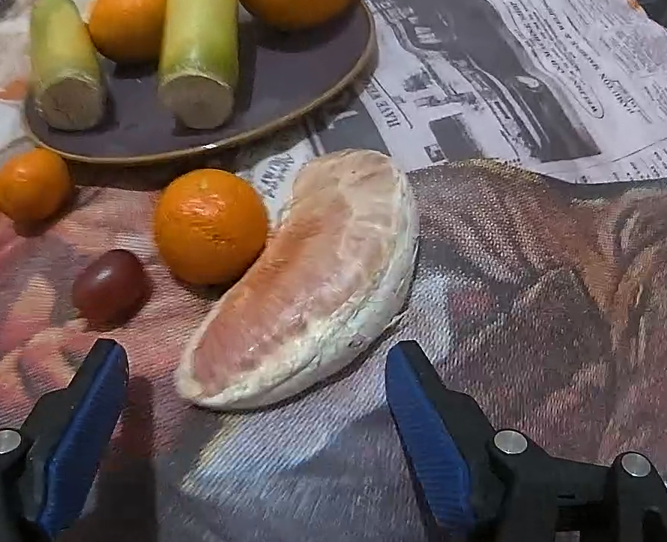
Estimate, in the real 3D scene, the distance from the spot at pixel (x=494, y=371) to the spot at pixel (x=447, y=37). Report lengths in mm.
Approximately 181 millimetres.
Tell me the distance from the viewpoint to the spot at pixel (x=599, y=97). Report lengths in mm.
About 215 millimetres.
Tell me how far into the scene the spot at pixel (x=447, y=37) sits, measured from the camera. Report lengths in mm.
Looks like 225 millimetres.
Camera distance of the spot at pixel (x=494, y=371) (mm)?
Roughly 131 millimetres from the viewpoint.
